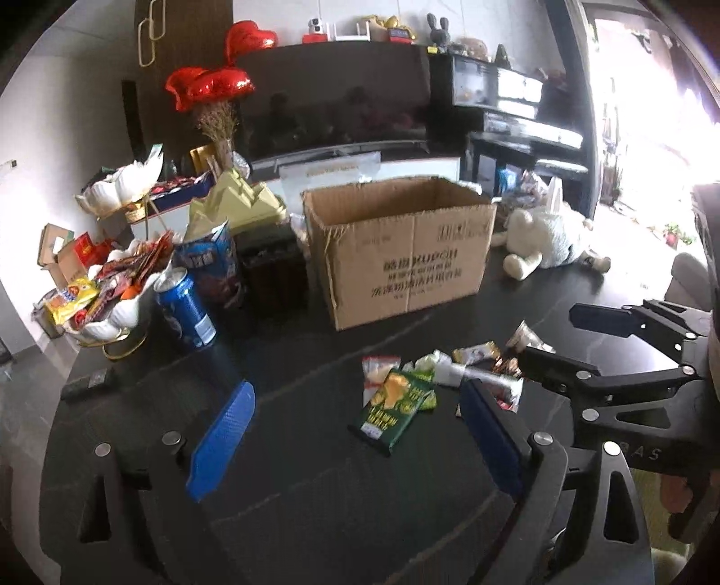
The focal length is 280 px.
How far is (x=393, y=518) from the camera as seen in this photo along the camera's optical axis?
0.618 feet

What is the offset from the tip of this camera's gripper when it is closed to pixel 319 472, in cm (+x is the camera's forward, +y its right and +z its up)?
(9.7, -3.5, -12.3)

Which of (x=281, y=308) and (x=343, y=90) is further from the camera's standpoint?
(x=343, y=90)

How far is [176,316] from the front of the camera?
1.001ft

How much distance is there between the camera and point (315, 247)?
34.9 centimetres

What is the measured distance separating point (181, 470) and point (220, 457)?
0.019 m

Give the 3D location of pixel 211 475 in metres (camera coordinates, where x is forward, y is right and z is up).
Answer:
(0.068, -0.047, -0.055)

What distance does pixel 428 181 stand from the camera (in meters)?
0.416

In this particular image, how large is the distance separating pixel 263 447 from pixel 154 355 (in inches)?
9.98

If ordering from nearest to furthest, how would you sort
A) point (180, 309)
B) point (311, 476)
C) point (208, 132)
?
point (311, 476) → point (180, 309) → point (208, 132)

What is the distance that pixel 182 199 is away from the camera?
3.753ft

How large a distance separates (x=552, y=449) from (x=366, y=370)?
0.256m

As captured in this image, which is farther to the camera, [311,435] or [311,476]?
[311,435]

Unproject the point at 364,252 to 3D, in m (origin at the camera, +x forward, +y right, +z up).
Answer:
(0.300, 0.008, 0.059)

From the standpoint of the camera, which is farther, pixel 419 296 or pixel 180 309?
pixel 419 296

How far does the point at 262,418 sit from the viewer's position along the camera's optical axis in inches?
10.81

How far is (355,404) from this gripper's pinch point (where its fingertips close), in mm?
170

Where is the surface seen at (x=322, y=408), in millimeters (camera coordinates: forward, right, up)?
(284, -37, -111)

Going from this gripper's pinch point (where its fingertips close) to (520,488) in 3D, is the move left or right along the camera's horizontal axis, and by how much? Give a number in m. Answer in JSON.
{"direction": "right", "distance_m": 0.046}

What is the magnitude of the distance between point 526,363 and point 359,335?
250 mm

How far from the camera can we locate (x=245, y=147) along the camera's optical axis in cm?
132.1

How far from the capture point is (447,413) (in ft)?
0.872

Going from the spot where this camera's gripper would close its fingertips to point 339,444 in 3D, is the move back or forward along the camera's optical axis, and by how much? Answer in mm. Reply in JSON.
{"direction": "forward", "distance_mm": 120}

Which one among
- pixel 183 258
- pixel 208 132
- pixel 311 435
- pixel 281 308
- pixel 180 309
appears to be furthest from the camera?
pixel 208 132

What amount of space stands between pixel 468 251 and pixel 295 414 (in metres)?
0.295

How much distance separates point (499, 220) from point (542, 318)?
359 millimetres

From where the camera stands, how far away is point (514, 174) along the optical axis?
59.5cm
